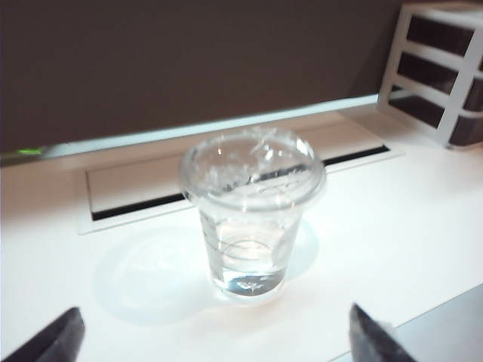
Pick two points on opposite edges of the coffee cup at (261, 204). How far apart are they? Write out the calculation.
True span ≈ 11.5 cm
Edges: (236, 131), (285, 272)
Span in the image = √((285 - 236)² + (272 - 131)²) = 149 px
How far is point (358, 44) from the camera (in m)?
0.489
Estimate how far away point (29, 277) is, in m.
0.270
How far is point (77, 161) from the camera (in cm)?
41.4
